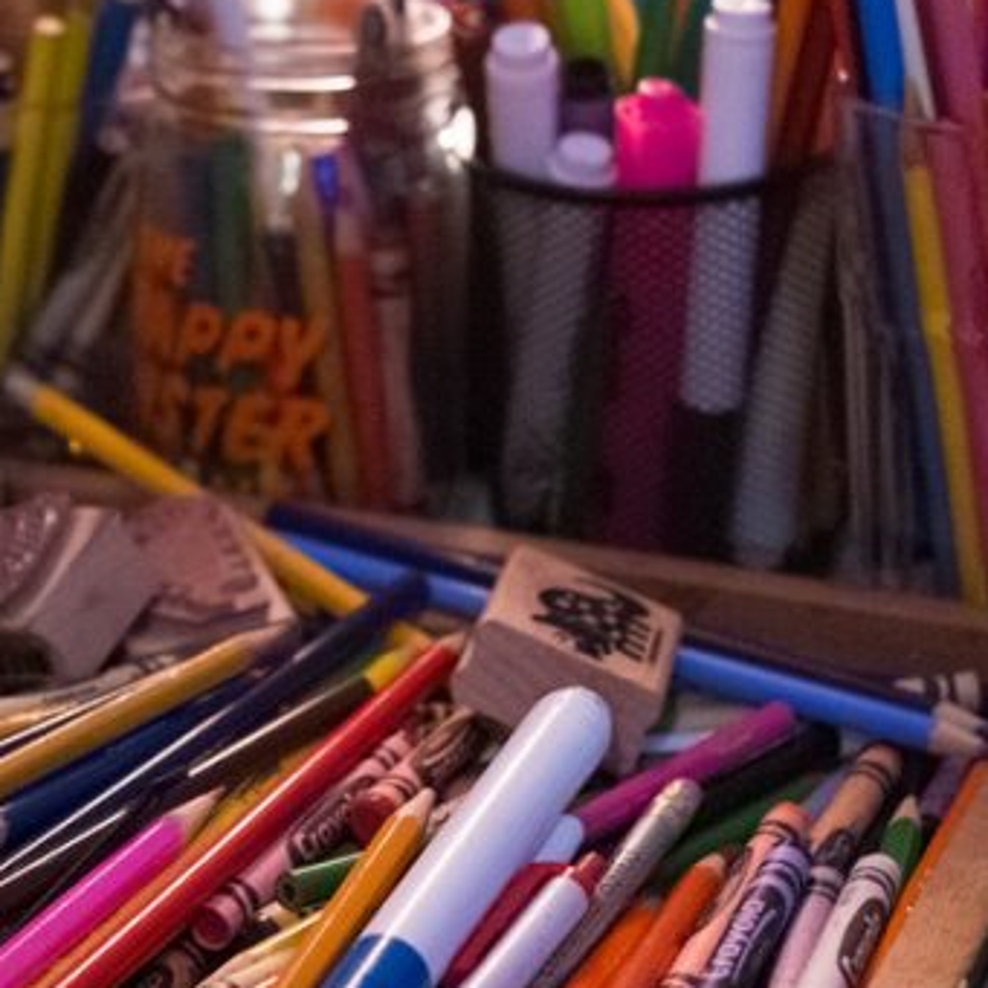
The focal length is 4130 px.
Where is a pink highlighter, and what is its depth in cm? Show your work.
Position in the image: (647, 311)
Edges: (630, 543), (659, 79)
Apparent span = √((659 − 630)² + (543 − 79)²) = 465 px
True span ≈ 10.7 cm
Distance = focal length × true span / apparent span = 4130 × 10.7 / 465 = 95.0 cm
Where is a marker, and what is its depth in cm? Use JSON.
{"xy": [725, 259], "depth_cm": 94.2}
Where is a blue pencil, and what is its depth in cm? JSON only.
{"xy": [890, 192], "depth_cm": 90.1}
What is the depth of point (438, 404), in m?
0.993
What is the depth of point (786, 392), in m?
0.950
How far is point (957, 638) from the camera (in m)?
0.899
